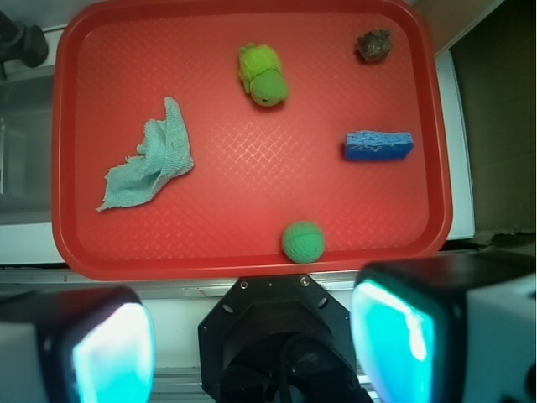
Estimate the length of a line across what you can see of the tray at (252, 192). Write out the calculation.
Actual size ≈ 41.3 cm
Opposite edges: (53, 140), (445, 140)
Apparent size = 445 - 53 = 392 px
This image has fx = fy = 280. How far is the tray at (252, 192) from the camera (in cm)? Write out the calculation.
Distance = focal length × actual size / apparent size = 280 × 41.3 / 392 = 29.5 cm
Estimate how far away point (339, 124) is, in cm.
29.7
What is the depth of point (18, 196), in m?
0.307
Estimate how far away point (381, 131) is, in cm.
29.8
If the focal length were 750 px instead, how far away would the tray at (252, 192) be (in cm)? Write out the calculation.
Distance = focal length × actual size / apparent size = 750 × 41.3 / 392 = 79.0 cm
